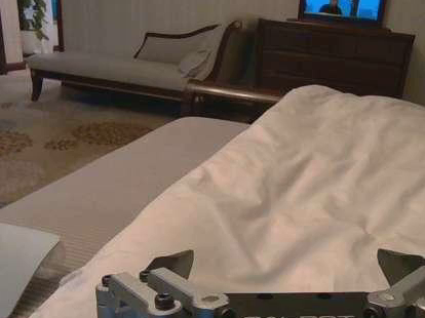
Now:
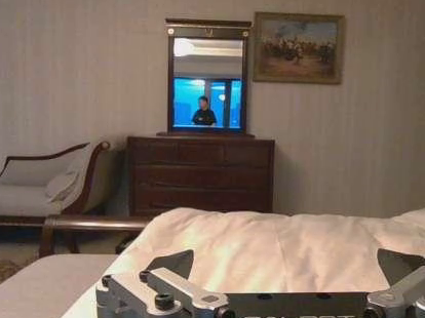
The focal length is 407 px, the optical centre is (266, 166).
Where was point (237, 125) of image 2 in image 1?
[374, 16]
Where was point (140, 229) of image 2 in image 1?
[273, 102]
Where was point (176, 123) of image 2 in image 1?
[307, 10]
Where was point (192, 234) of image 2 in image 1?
[332, 107]
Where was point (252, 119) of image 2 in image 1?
[391, 10]
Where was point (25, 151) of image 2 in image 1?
[161, 28]
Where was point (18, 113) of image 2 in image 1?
out of view
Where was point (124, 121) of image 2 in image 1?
[255, 4]
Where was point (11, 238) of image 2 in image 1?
[148, 109]
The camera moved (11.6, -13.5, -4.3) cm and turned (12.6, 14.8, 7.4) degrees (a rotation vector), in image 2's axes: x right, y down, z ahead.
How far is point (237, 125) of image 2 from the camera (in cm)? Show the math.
Same point in image 1: (374, 16)
Lens distortion: small
Without the rotation = (374, 16) rotated by (-12.6, -14.8, -7.4) degrees = (251, 109)
Parallax in y = 109 - 125 = -16 px
Pixels from centre = 109 - 166 = -57 px
Depth = (focal length · move down - pixels from centre · move ahead) / parallax = (407 · (-13.5) - (-57) · (-4.3)) / (-16) = (-5494.5 - 245.1) / (-16) = -5739.6 / (-16) = 358.7 cm
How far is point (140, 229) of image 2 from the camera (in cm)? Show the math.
Same point in image 1: (273, 102)
Lens distortion: small
Without the rotation = (273, 102) rotated by (-12.6, -14.8, -7.4) degrees = (164, 198)
Parallax in y = 198 - 229 = -31 px
Pixels from centre = 198 - 166 = 32 px
Depth = (focal length · move down - pixels from centre · move ahead) / parallax = (407 · (-13.5) - 32 · (-4.3)) / (-31) = (-5494.5 - (-137.6)) / (-31) = -5356.9 / (-31) = 172.8 cm
